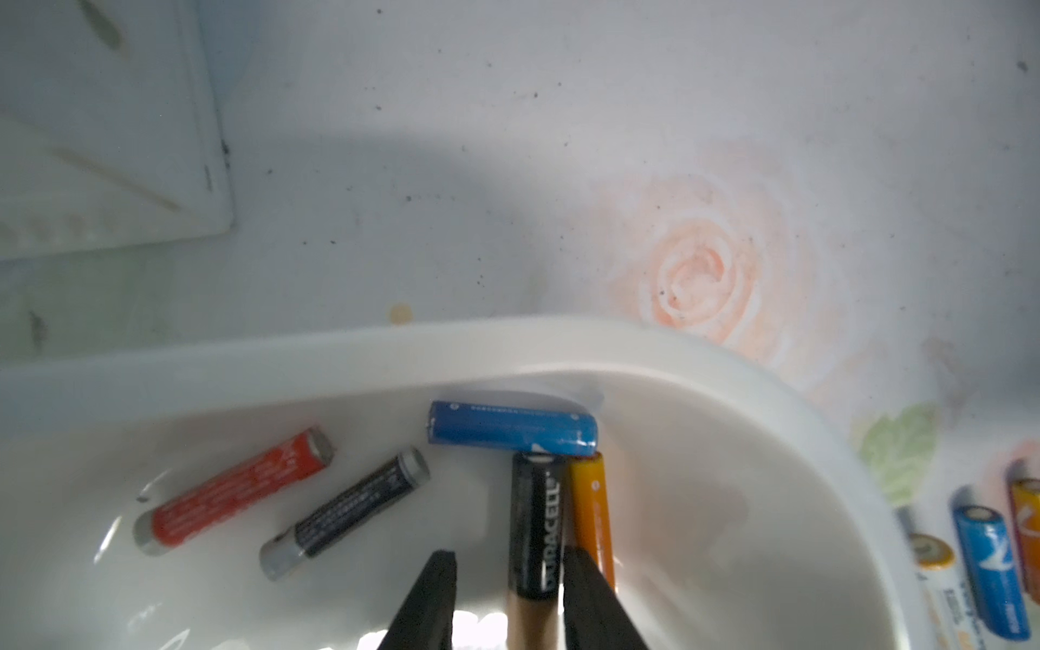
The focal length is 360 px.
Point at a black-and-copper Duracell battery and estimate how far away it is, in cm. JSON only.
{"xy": [536, 513], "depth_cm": 8.9}
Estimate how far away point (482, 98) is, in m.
0.095
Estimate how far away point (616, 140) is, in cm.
10.1
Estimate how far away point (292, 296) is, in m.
0.090
